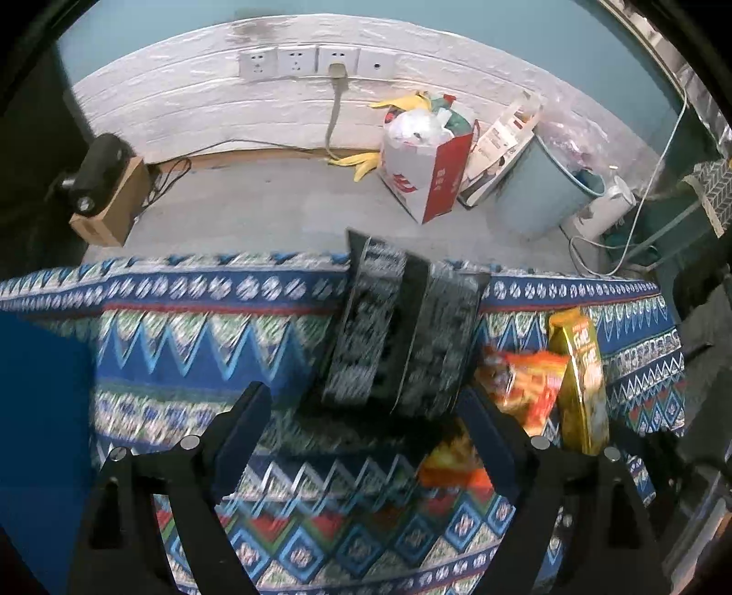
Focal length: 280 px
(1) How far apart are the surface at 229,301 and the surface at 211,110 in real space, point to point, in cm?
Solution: My estimate is 66.2 cm.
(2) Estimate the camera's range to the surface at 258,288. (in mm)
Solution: That's 150 mm.
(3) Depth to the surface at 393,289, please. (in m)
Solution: Approximately 0.138 m.
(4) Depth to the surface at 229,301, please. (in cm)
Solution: Approximately 14.6 cm.
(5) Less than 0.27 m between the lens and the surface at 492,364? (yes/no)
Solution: Yes.
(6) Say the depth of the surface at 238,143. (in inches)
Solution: It's 23.9 in away.
